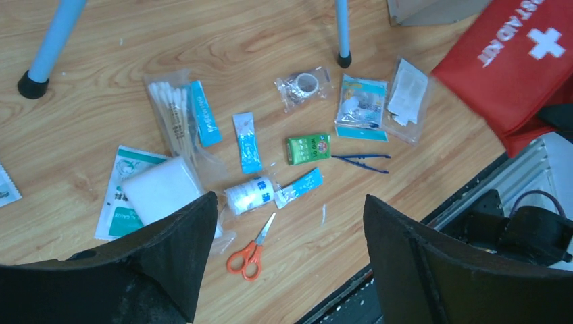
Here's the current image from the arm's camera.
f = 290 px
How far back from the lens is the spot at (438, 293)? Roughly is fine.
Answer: About 7cm.
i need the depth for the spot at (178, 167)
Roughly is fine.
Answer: About 30cm.
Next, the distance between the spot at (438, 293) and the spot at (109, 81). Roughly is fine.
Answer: Estimated: 35cm.
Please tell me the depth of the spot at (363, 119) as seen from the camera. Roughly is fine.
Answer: The camera is 43cm from the spot at (363, 119).
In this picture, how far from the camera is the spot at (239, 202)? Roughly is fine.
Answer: 34cm.
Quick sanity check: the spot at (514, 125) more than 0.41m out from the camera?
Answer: no
